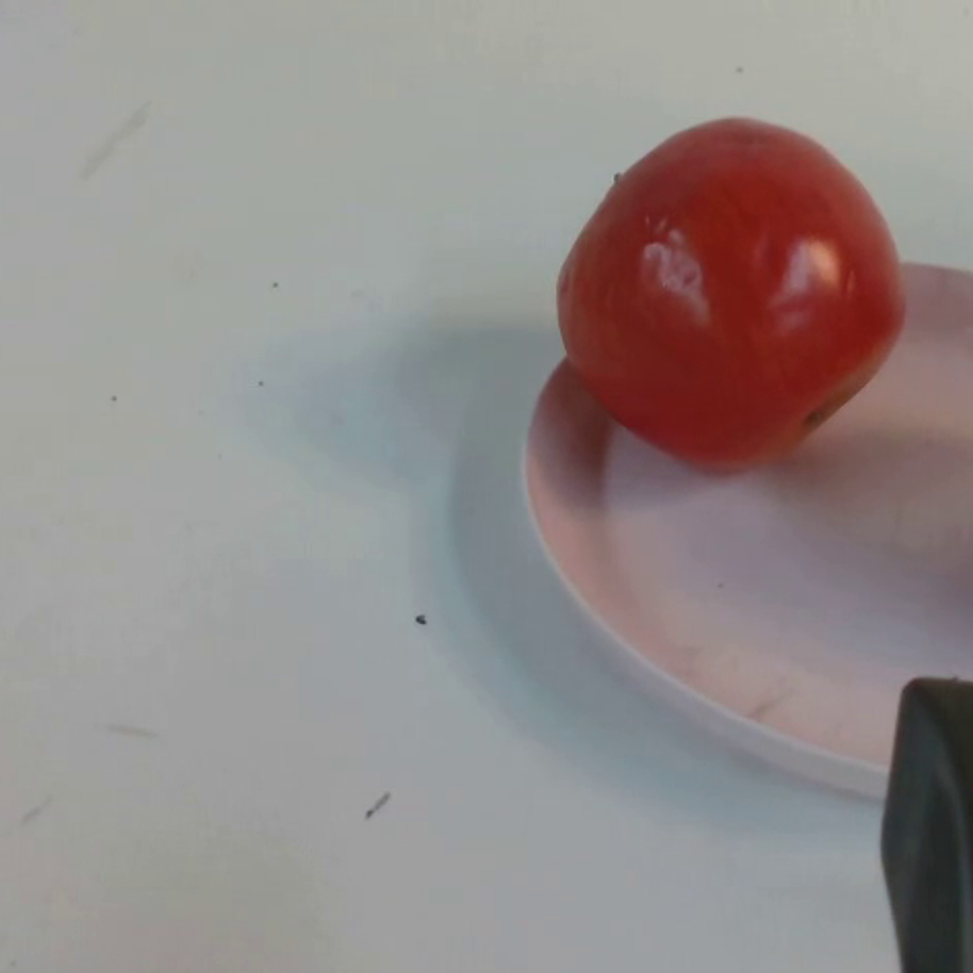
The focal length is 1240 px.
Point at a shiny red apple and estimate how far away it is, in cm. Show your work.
Position in the image: (729, 292)
Endpoints: (610, 411), (848, 173)
Apparent size = √((848 - 610)² + (411 - 173)²) = 337 px
Actual size ≈ 7.7 cm
Distance = focal length · actual size / apparent size = 1240 · 7.7 / 337 = 28.3 cm
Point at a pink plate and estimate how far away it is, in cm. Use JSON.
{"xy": [781, 594], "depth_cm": 29.3}
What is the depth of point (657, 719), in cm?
26.9
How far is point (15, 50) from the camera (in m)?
0.538
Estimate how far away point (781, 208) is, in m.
0.274
